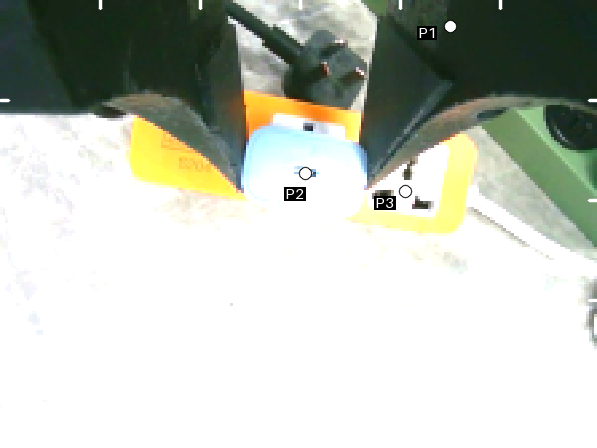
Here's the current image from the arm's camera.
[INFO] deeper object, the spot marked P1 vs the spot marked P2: The spot marked P2
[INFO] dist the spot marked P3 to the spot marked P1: 10.8 centimetres
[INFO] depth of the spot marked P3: 17.1 centimetres
